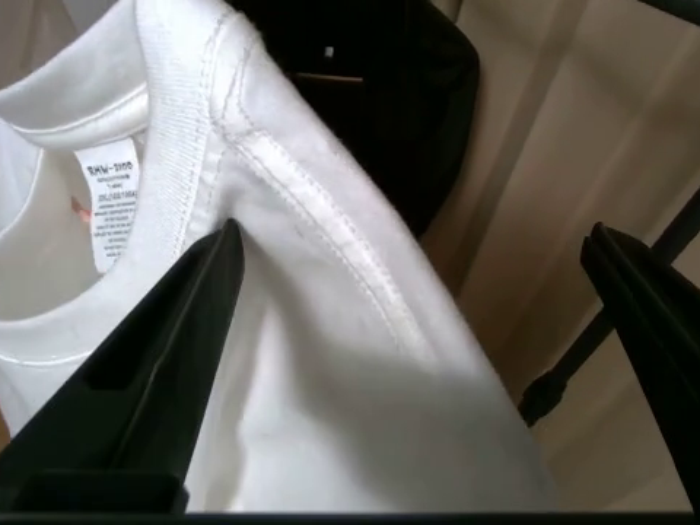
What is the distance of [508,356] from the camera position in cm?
89.5

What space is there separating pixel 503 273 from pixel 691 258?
300mm

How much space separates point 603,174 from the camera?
60.8 centimetres

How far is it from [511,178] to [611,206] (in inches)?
6.08

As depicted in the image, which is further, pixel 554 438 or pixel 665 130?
pixel 554 438

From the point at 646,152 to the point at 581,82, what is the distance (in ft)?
0.398

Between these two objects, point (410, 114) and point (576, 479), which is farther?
point (576, 479)

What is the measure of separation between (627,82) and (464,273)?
43.2 centimetres

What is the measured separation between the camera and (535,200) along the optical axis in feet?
2.288

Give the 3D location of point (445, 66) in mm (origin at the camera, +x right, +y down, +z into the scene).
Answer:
(123, -254, 598)

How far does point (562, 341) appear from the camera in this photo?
77.3 cm

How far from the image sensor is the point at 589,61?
0.562 metres

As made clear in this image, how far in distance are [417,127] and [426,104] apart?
34 millimetres

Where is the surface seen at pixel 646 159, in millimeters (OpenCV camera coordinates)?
(371, -129, 560)

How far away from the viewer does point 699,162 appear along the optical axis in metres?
0.515

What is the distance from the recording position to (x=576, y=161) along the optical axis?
626 millimetres

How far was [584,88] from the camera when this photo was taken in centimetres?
58.0

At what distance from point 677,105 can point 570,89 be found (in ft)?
0.420

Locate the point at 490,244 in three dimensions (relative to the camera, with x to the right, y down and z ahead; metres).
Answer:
(0.245, -0.032, 0.804)

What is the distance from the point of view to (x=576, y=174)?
633 mm
